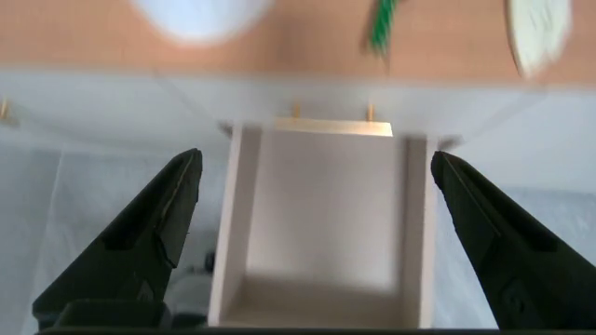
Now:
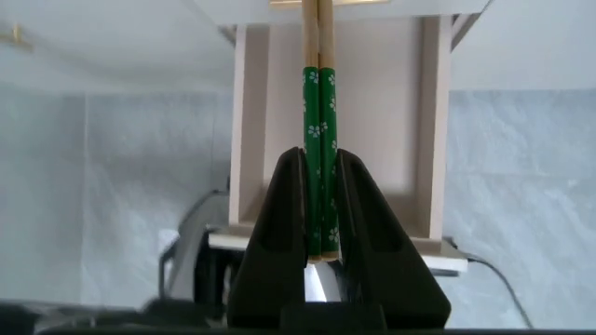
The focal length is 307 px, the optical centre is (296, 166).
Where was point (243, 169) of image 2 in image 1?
[227, 265]
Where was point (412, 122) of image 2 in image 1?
[397, 221]
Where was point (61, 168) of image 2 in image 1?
[19, 228]
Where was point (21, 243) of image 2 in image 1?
out of view
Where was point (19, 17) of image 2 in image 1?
[11, 102]
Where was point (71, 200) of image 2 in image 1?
[23, 263]
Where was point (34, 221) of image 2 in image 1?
out of view
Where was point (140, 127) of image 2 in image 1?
[115, 188]
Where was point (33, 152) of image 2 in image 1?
out of view
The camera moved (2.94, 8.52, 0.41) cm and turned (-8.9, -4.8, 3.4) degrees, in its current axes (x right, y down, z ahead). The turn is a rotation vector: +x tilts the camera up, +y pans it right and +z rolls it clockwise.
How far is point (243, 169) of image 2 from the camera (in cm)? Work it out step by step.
In image 1: (227, 265)
Lens distortion: small
With the camera's turn undone = (227, 265) rotated by (8.9, 4.8, -3.4) degrees = (260, 216)
Shift in y = 216 − 169 = 47 px
Pixels from centre = 216 − 166 = 50 px
Depth = (focal length × move down − pixels from centre × move ahead) / shift = (307 × 8.52 − 50 × 0.41) / 47 = (2615.64 − 20.5) / 47 = 2595.14 / 47 = 55.2 cm
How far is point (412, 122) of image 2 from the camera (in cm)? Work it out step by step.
In image 1: (397, 221)
Lens distortion: small
With the camera's turn undone = (397, 221) rotated by (8.9, 4.8, -3.4) degrees = (426, 167)
Shift in y = 167 − 122 = 45 px
Pixels from centre = 167 − 166 = 1 px
Depth = (focal length × move down − pixels from centre × move ahead) / shift = (307 × 8.52 − 1 × 0.41) / 45 = (2615.64 − 0.41) / 45 = 2615.23 / 45 = 58.1 cm
